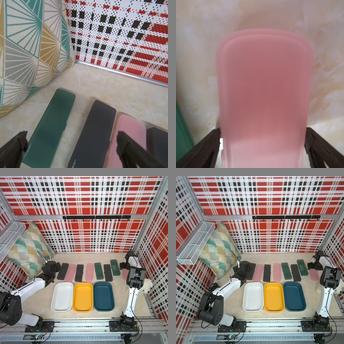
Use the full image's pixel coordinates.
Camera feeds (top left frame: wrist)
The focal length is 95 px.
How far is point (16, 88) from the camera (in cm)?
22.3
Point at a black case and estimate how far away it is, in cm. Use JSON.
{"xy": [95, 135], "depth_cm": 24.0}
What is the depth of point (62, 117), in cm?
26.6
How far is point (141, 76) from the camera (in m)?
0.43
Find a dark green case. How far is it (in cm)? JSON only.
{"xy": [51, 128], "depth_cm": 24.7}
